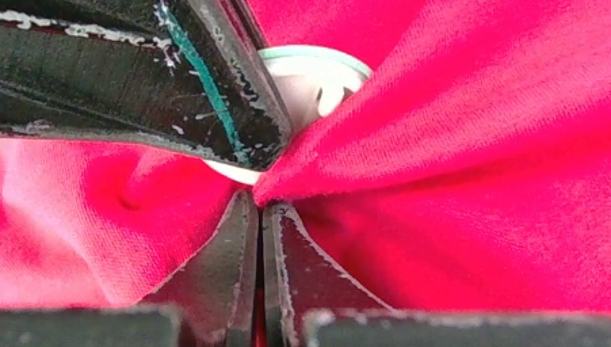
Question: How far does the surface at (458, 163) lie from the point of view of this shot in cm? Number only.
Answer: 12.3

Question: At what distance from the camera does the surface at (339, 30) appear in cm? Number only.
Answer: 15.3

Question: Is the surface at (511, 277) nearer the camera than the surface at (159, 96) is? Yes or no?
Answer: No

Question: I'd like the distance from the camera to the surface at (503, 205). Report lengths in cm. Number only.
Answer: 13.1

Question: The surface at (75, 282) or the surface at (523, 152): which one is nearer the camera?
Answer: surface at (523, 152)

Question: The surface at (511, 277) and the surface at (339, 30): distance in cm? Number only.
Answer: 7.3

